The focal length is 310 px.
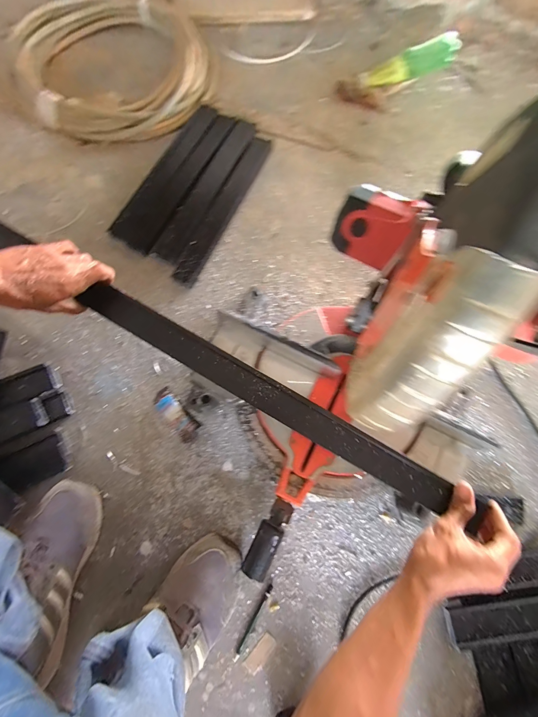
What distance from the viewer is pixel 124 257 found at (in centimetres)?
61.8

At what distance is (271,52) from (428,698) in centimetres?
127.2

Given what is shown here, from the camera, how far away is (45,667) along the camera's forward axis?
0.415 m

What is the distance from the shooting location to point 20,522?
18.40 inches

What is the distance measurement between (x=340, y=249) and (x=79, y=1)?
0.942 metres

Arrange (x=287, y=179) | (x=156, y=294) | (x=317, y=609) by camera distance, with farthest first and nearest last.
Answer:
(x=287, y=179) > (x=156, y=294) > (x=317, y=609)

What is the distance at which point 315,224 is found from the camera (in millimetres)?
645

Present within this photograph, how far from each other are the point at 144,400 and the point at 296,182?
548mm

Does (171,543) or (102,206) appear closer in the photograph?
(171,543)

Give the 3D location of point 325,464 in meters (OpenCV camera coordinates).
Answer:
(0.083, 0.157, 0.459)

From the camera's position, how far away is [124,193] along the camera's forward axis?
65.3 centimetres

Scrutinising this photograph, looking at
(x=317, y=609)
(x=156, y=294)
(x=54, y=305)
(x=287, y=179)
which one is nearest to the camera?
(x=54, y=305)

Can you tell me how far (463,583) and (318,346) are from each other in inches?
12.94

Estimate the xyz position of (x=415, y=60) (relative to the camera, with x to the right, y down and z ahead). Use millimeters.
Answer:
(315, -642, 666)

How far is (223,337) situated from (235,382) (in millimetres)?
111

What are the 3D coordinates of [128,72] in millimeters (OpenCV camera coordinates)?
(-336, -686, 741)

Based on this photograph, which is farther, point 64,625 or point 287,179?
point 287,179

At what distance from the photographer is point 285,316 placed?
1.955 ft

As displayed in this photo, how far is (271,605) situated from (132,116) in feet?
3.170

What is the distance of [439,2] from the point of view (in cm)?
72.9

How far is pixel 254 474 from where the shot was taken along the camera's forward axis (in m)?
0.523

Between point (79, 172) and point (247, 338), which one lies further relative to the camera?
point (79, 172)

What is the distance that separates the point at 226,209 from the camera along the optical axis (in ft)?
2.118
